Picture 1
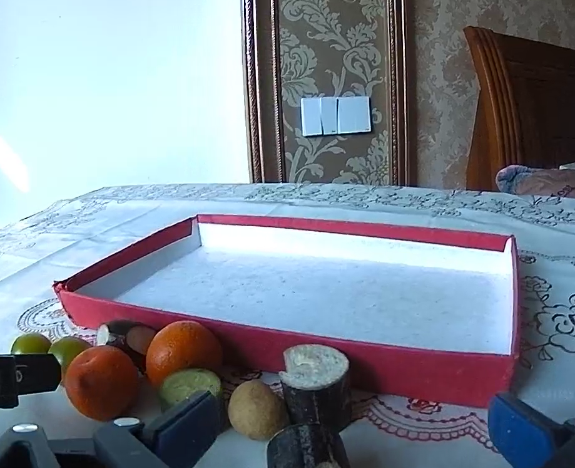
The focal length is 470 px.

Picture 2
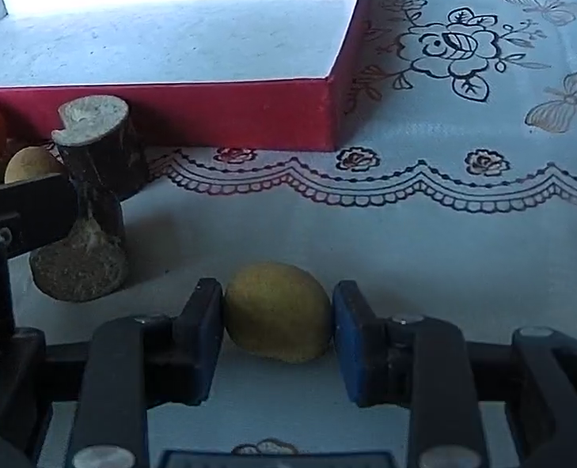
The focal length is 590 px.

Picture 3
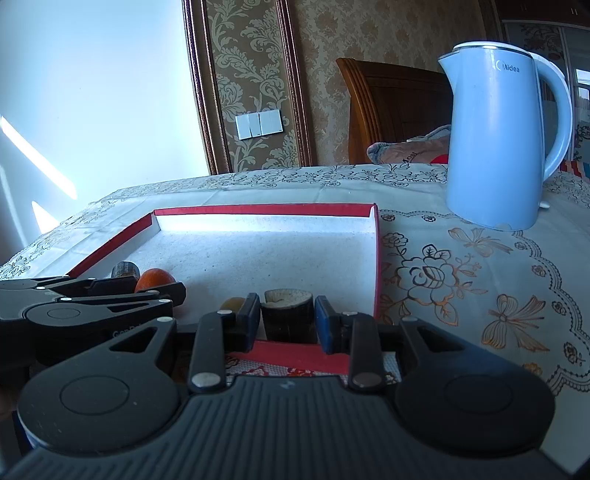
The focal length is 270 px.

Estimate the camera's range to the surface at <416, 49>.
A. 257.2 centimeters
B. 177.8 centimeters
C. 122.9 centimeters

C. 122.9 centimeters

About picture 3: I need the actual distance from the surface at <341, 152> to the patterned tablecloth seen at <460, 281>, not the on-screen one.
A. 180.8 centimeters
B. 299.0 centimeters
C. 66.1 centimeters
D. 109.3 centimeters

D. 109.3 centimeters

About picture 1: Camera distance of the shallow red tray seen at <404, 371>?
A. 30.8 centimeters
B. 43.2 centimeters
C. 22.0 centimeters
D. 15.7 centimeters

C. 22.0 centimeters

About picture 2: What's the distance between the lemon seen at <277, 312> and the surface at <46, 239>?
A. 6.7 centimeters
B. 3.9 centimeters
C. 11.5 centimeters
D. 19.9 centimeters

A. 6.7 centimeters

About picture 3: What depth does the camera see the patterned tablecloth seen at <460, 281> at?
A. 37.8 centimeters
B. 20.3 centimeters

B. 20.3 centimeters

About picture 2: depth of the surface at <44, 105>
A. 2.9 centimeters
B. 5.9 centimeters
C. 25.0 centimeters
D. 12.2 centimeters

C. 25.0 centimeters

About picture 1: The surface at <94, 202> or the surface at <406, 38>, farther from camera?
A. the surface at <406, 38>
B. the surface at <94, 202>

A. the surface at <406, 38>

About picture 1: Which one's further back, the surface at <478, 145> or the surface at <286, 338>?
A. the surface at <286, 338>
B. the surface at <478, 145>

B. the surface at <478, 145>

